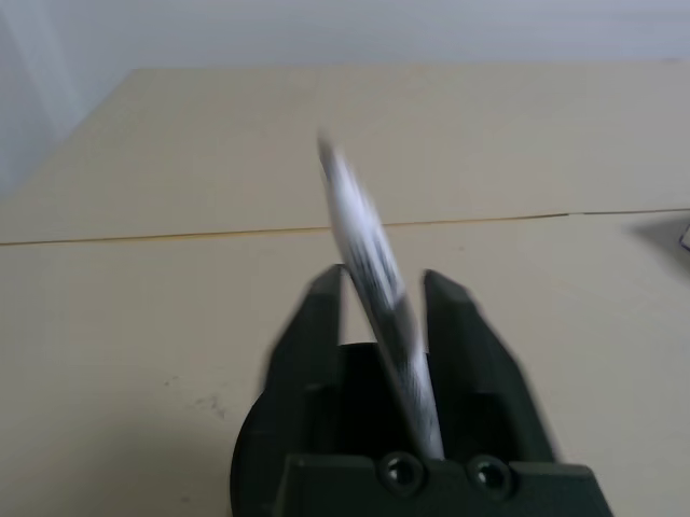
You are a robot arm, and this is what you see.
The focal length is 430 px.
Operator: How far is the marker at (378, 291) from me, looking through this camera in inches?
Robot: 4.8
Operator: Please tell me the depth of the spot at pixel (575, 197) as seen from the camera. (Unit: inches)
Robot: 17.1
Operator: Find which of the spot at pixel (550, 306) and the spot at pixel (237, 154) lies farther from the camera.
Robot: spot at pixel (237, 154)
Operator: At what distance from the camera does the spot at pixel (370, 278) appear in inches?
Robot: 4.8
Operator: At what distance from the camera does the spot at pixel (40, 325) appear in inches?
Robot: 11.5
